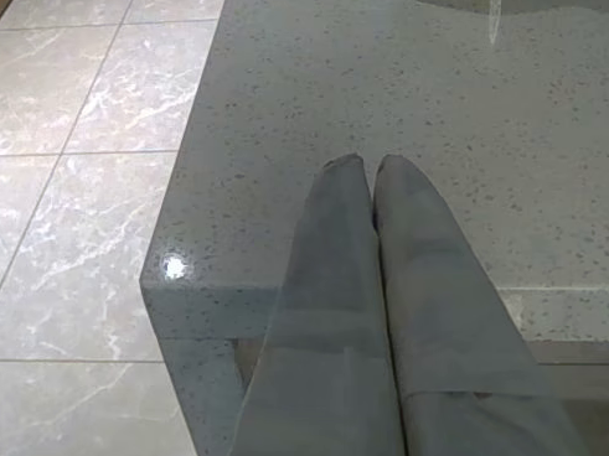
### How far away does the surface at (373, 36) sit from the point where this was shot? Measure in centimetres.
~54.0 centimetres

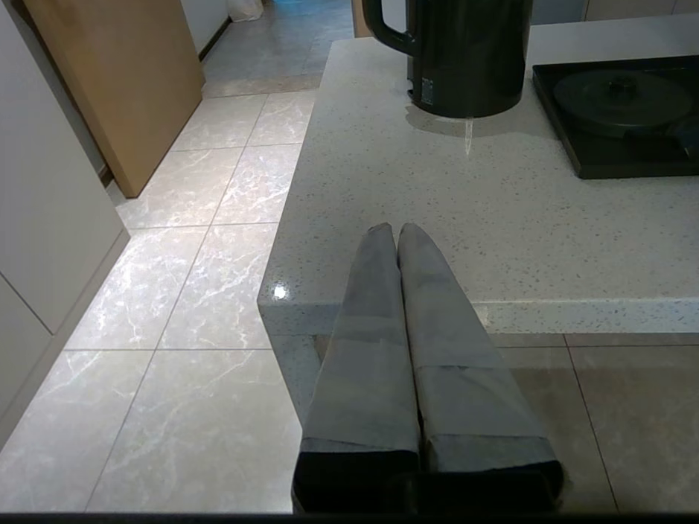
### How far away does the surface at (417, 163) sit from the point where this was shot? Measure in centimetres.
~52.1 centimetres

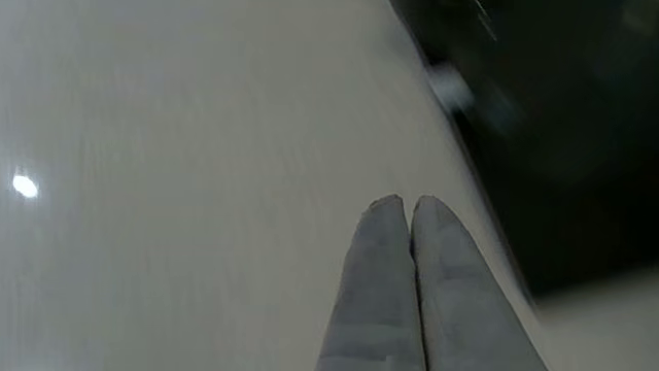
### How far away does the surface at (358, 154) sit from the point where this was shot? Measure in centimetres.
~43.0 centimetres

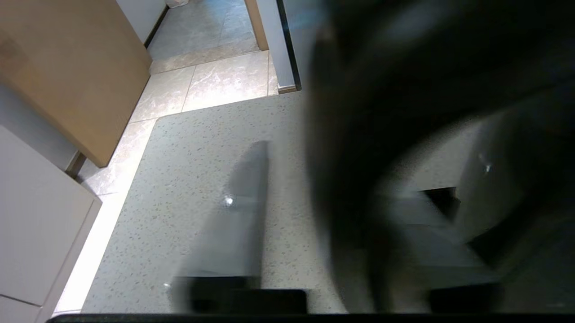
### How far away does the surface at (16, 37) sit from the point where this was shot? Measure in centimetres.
~142.1 centimetres

